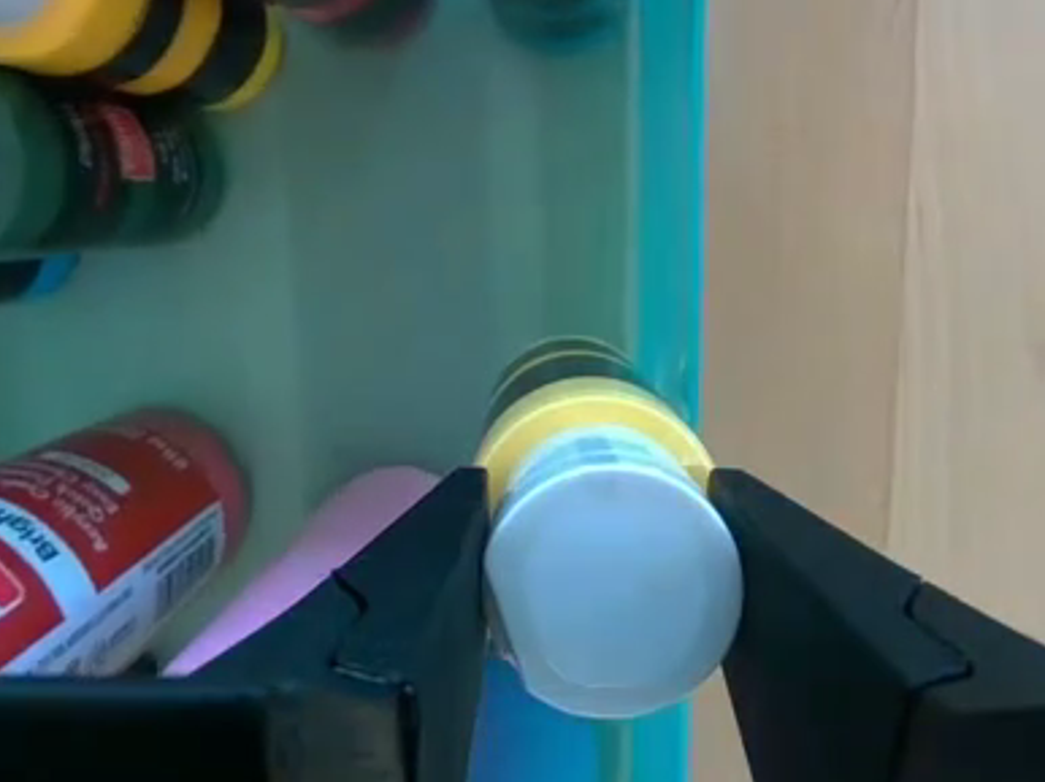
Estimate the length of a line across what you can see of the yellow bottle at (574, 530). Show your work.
True size ≈ 2.2 cm
Endpoints: (491, 537), (721, 519)
Apparent size = √((721 − 491)² + (537 − 519)²) = 231 px
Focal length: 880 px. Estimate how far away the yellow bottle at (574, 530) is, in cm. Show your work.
Depth = focal length × true size / apparent size = 880 × 2.2 / 231 = 8.4 cm
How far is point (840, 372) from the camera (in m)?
0.199
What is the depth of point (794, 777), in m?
0.077
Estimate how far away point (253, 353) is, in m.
0.213
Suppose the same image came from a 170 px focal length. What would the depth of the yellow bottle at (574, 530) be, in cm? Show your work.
Depth = focal length × true size / apparent size = 170 × 2.2 / 231 = 1.6 cm
